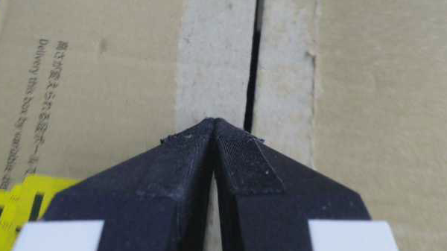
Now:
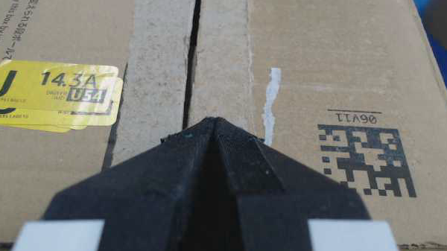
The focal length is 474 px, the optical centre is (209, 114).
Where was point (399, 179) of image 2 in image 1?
out of view
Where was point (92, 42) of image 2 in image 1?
hidden
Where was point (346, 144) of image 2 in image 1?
out of view
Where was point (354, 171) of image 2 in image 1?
out of view
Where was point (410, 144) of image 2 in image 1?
out of view
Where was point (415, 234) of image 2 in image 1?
out of view
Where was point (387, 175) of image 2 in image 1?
out of view
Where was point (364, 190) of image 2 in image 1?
out of view
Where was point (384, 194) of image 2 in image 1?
out of view
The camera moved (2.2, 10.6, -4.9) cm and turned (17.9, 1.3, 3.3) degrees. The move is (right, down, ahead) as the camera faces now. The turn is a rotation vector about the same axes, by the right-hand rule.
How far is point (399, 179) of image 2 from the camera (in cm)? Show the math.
Match in image 1: out of view, so can't triangulate
Estimated depth ≈ 16.5 cm
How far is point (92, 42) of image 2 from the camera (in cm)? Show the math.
Match in image 1: hidden, so can't triangulate
Estimated depth ≈ 18.7 cm
